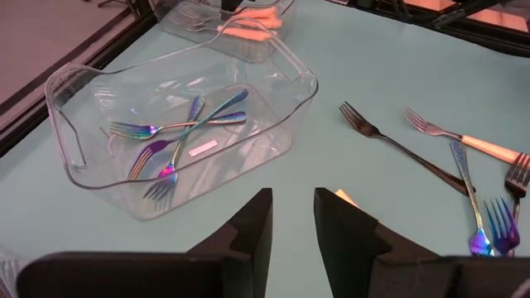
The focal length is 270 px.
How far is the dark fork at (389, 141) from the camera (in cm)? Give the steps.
Physical span ≈ 20.2 cm
Endpoints: (340, 108), (467, 194)
Span in pixels = sqrt((467 - 340)^2 + (194 - 108)^2) = 153 px
Distance from the camera = focal length * physical span / span in pixels = 270 * 20.2 / 153 = 35.6 cm
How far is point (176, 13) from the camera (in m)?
0.521
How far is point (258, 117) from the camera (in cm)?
39.7
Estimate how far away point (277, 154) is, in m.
0.365
